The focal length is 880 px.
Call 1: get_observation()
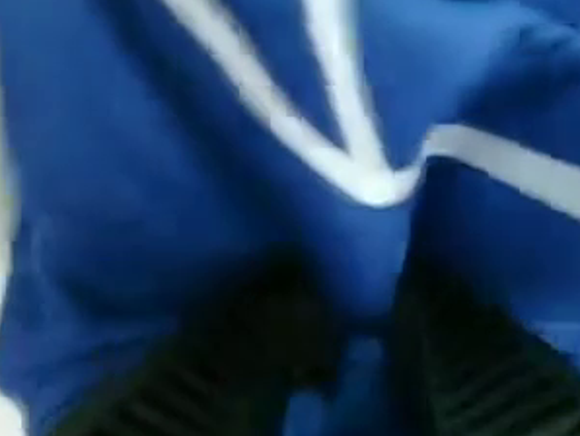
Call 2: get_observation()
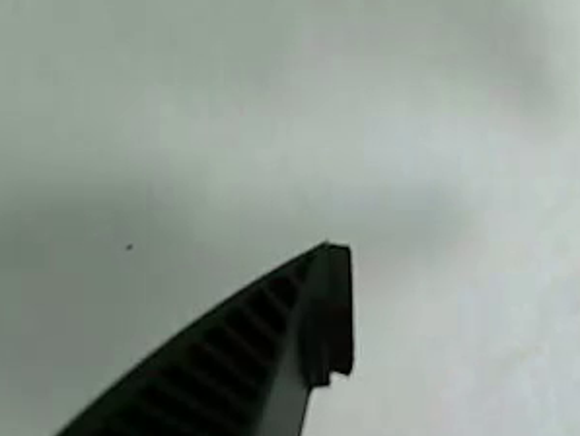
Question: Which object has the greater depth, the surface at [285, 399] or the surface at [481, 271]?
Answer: The surface at [481, 271].

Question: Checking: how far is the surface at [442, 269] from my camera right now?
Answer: 16.0 centimetres.

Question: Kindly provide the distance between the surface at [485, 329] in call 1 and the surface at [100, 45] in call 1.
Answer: 6.3 centimetres.

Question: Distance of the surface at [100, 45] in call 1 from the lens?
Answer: 12.1 centimetres.

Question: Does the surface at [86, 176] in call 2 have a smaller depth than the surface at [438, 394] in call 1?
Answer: No.

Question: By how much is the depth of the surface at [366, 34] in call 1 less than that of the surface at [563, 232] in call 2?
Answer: 4.6 centimetres.

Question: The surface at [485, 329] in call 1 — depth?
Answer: 11.0 centimetres.

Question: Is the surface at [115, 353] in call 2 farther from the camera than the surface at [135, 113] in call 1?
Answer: Yes.

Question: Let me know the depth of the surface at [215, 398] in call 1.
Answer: 10.3 centimetres.

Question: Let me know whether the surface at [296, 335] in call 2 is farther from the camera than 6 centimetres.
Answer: Yes.

